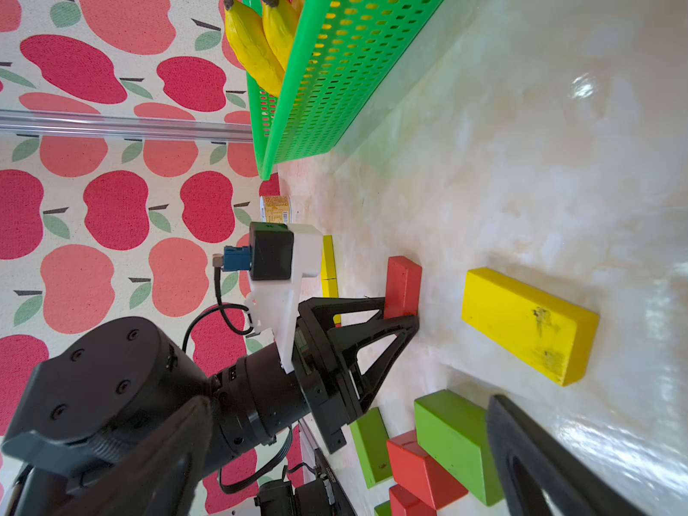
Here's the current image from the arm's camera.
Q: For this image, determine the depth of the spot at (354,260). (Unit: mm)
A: About 352 millimetres.
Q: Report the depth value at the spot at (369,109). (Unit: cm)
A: Close to 28.8 centimetres.
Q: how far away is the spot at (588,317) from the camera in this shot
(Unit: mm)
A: About 122 millimetres from the camera.
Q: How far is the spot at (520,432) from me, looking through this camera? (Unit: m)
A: Around 0.081 metres.
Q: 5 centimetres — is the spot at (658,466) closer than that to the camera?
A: No
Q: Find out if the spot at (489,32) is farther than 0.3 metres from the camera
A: No
